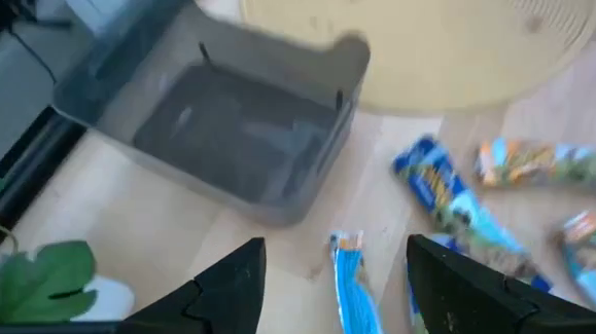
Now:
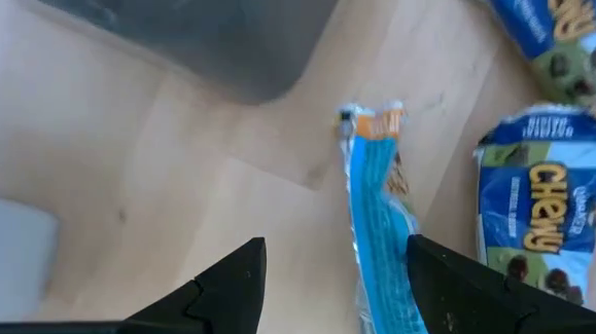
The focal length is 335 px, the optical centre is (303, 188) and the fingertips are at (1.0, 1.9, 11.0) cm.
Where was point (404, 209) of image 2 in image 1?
[367, 291]
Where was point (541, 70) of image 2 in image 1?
[434, 218]
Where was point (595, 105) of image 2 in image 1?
[458, 236]
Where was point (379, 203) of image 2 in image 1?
[353, 284]
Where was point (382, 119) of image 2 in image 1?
[353, 239]
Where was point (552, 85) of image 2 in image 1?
[439, 225]
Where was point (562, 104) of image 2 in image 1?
[445, 233]
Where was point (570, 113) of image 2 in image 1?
[447, 239]
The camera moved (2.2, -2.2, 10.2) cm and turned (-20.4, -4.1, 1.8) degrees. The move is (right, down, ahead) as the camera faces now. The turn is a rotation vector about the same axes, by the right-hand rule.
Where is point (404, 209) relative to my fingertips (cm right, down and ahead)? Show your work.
Match in image 1: (367, 291)
Lens distortion: small
With the camera's turn undone = (367, 291) rotated by (20.4, 4.1, -1.8) degrees = (390, 167)
Disparity in y = 167 - 209 = -42 px
Pixels from centre = 167 - 188 = -21 px
Depth = (focal length · move down - pixels from centre · move ahead) / disparity = (335 · (-2.2) - (-21) · 10.2) / (-42) = (-737 - (-214.2)) / (-42) = -522.8 / (-42) = 12.4 cm
Right of the camera = (x - centre x) · depth / focal length = (404 - 303) · 12.4 / 335 = 3.7 cm
Down from the camera = (y - centre y) · depth / focal length = (209 - 188) · 12.4 / 335 = 0.8 cm
From the fingertips = (right, down, depth) - fingertips = (3.7, 0.8, 12.4) - (1.0, 1.9, 11.0) = (2.7, -1.1, 1.4) cm
Between the fingers? no
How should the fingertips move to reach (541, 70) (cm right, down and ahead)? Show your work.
Match in image 1: (434, 218)
Lens distortion: small
With the camera's turn undone = (434, 218) rotated by (20.4, 4.1, -1.8) degrees = (467, 90)
Disparity in x = 467 - 541 = -74 px
Pixels from centre = 467 - 303 = 164 px
Depth = (focal length · move right - pixels from centre · move ahead) / disparity = (335 · 2.2 - 164 · 10.2) / (-74) = (737 - 1672.8) / (-74) = -935.8 / (-74) = 12.6 cm
Right of the camera ≈ 9.1 cm
Down from the camera ≈ -4.5 cm
From the fingertips = (right, down, depth) - fingertips = (9.1, -4.5, 12.6) - (1.0, 1.9, 11.0) = (8.1, -6.4, 1.6) cm
Between the fingers? no
